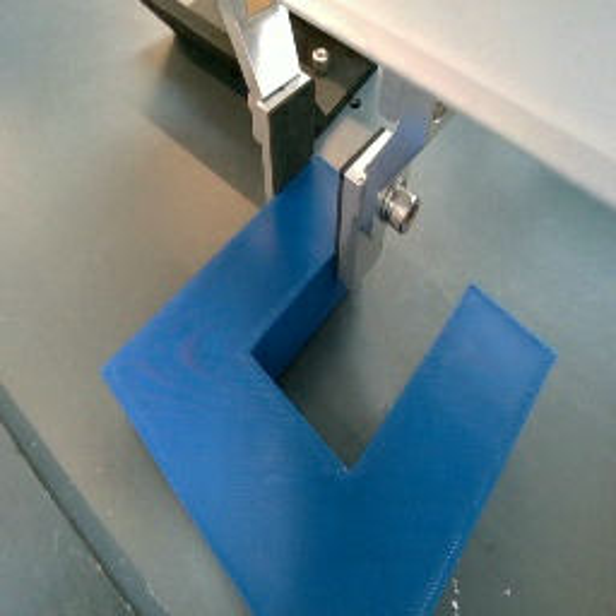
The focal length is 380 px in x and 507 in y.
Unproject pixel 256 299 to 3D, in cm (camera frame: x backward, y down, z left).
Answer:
(-12.8, -0.2, 1.5)

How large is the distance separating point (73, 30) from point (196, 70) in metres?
0.091

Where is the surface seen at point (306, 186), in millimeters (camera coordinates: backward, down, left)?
(-156, -38, -2)

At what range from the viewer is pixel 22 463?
0.412 ft

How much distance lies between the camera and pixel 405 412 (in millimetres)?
110

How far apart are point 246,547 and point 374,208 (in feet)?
0.272

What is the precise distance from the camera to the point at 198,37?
7.46 inches

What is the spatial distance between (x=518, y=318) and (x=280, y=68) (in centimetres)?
12.6

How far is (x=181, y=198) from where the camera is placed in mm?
187

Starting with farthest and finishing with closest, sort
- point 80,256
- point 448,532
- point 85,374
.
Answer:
point 80,256, point 85,374, point 448,532

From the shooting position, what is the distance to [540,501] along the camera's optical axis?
13.2 centimetres

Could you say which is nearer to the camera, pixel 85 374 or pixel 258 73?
pixel 258 73

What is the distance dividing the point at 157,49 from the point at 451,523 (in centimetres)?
25.3

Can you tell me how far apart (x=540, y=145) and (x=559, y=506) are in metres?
0.114

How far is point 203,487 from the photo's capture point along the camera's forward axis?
4.01 inches

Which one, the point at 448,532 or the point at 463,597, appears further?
the point at 463,597

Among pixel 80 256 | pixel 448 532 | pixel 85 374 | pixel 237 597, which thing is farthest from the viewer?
pixel 80 256

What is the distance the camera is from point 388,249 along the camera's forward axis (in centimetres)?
17.6

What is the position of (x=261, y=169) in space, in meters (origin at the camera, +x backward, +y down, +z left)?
(-0.196, -0.054, 0.021)

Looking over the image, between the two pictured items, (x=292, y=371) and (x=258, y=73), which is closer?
(x=258, y=73)

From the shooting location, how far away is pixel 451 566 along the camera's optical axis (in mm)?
93

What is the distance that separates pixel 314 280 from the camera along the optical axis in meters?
0.133

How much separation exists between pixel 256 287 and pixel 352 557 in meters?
0.070
